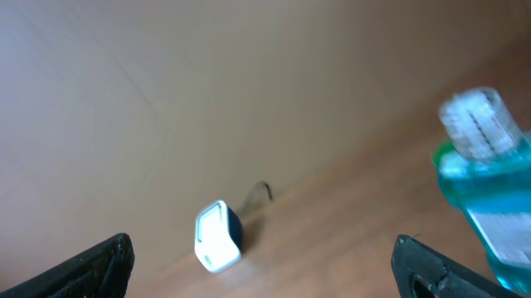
| gripper approach distance the teal mouthwash bottle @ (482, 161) | 0.079 m |
| lateral correction for the teal mouthwash bottle | 0.138 m right |
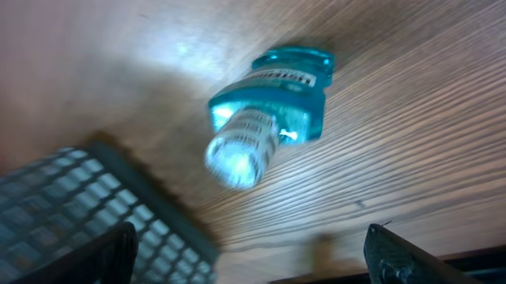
| gripper approach distance the blue mouthwash bottle | 0.071 m |
| lateral correction for the blue mouthwash bottle | 0.010 m right |
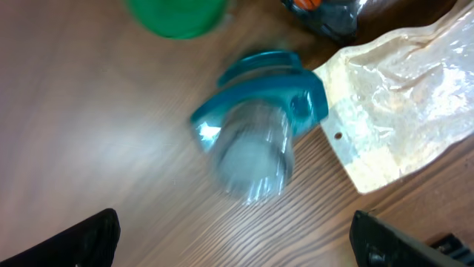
| gripper approach distance the pale plastic bag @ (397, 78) | 0.131 m |
| lateral correction for the pale plastic bag | 0.136 m right |
